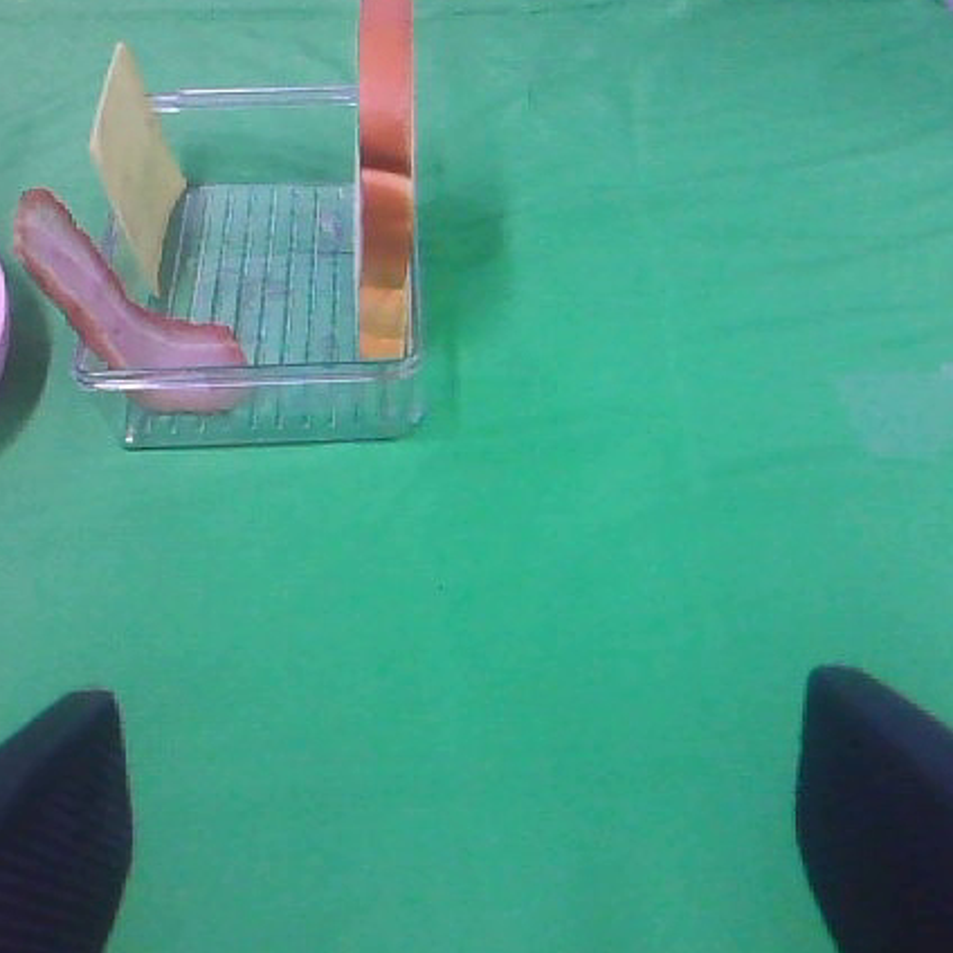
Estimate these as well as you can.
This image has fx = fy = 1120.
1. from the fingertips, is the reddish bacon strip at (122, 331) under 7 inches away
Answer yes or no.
No.
